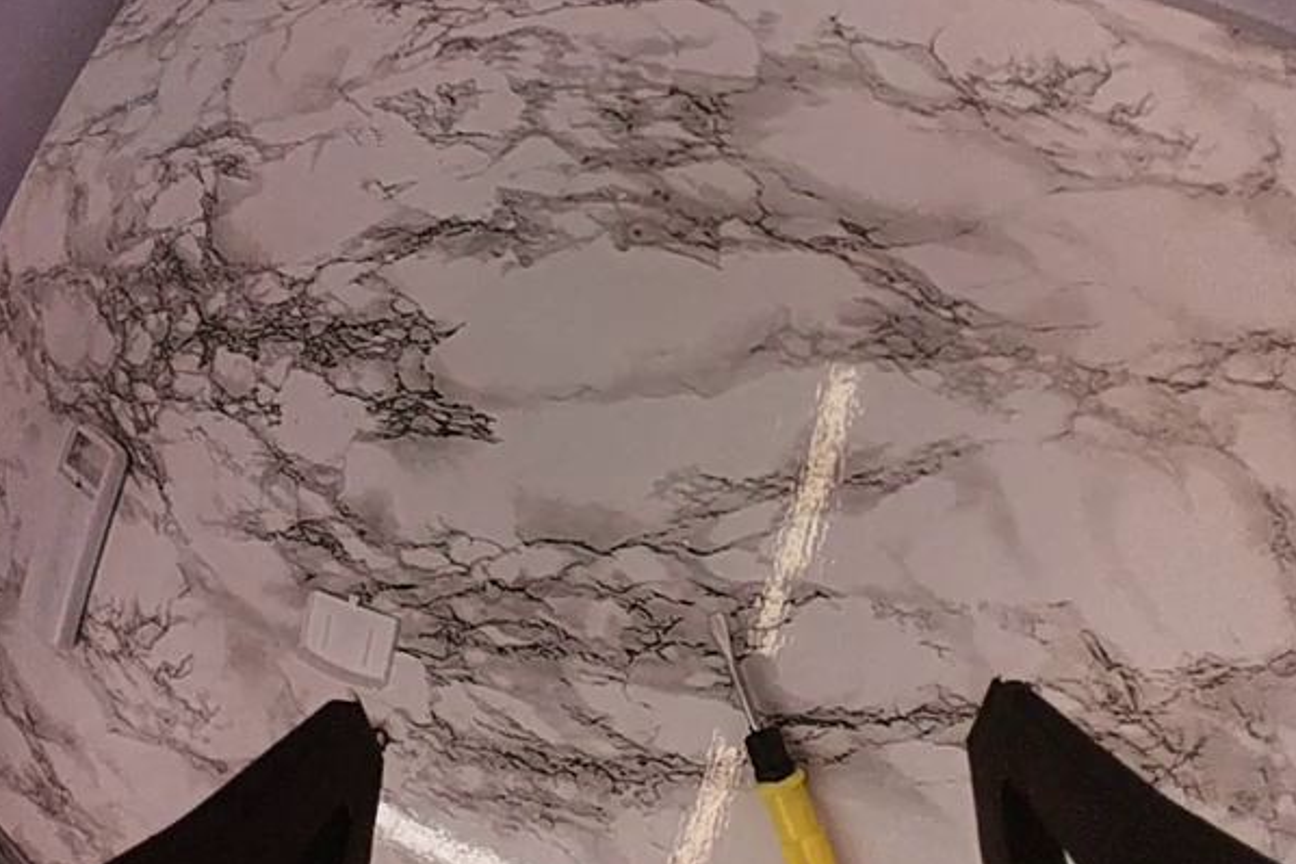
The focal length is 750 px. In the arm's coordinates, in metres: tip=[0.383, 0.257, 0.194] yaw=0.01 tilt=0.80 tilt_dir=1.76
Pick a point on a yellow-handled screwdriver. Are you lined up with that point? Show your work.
Yellow-handled screwdriver: pixel (811, 860)
Going straight down, the gripper lands at: (757, 655)
Offset right in the picture ~ 0.021 m
Offset up in the picture ~ -0.079 m
Picture right, in the arm's axes = (cos(yaw), sin(yaw)) = (cos(0.01), sin(0.01)) = (1.000, 0.010)
Picture up, in the arm's axes = (-sin(yaw), cos(yaw)) = (-0.010, 1.000)
Move = offset right * picture right + offset up * picture up = 0.021 * (1.000, 0.010) + (-0.079) * (-0.010, 1.000) = (0.022, -0.079) m
Target = tip + move = (0.383, 0.257) + (0.022, -0.079) = (0.405, 0.178) m
Distance to move = sqrt(0.022**2 + (-0.079)**2) = 0.082 m
Lined up (within 0.02 m)? 0.082 >= 0.02, so no
